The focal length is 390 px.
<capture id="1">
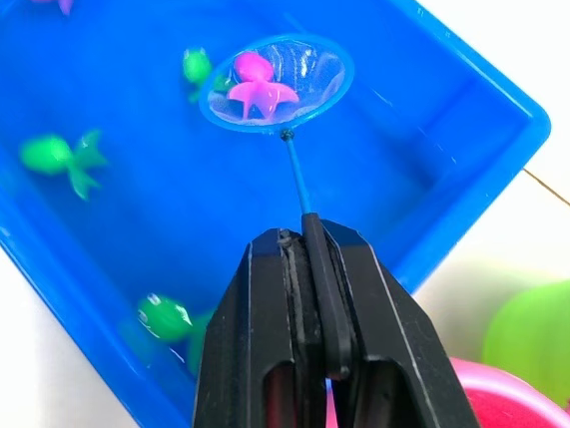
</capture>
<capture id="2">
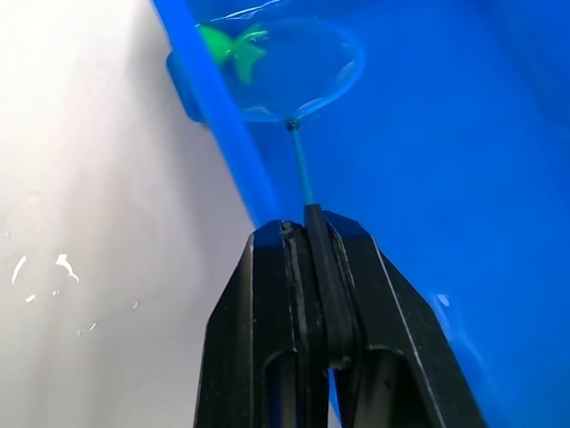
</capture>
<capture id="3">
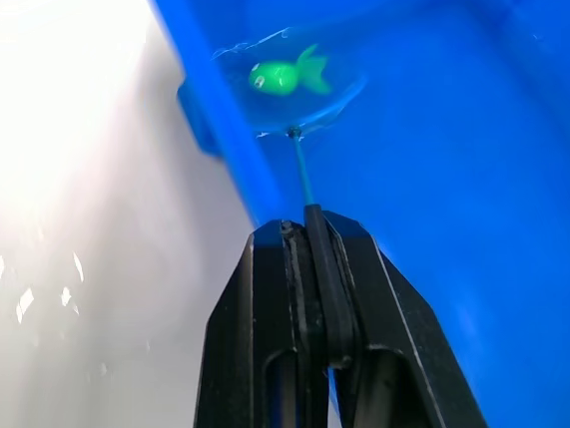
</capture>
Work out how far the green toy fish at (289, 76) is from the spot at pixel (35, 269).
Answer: 0.15 m
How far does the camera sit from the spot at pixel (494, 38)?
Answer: 0.23 m
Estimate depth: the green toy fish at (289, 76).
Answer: 0.18 m
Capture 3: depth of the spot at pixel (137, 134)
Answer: 0.20 m
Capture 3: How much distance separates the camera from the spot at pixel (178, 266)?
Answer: 0.18 m
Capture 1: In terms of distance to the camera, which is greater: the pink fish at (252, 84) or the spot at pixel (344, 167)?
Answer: The spot at pixel (344, 167)
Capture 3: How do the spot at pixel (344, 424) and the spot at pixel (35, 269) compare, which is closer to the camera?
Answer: The spot at pixel (344, 424)
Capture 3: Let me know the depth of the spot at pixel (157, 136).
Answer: 0.20 m
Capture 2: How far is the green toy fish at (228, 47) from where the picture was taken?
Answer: 0.19 m
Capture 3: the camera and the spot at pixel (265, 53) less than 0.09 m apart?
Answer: Nope
